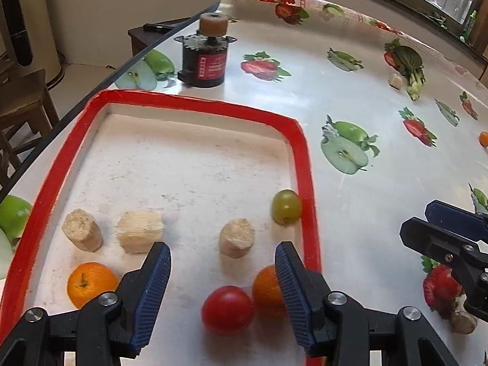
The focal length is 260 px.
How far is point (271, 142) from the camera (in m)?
0.265
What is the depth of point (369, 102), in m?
0.351
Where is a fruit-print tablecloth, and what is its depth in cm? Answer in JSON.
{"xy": [363, 199], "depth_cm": 23.9}
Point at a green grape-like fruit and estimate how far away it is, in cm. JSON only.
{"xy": [285, 206], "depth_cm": 19.9}
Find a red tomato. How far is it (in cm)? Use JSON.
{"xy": [228, 309], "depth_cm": 14.3}
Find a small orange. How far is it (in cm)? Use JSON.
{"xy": [266, 287], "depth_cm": 15.4}
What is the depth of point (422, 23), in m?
0.835
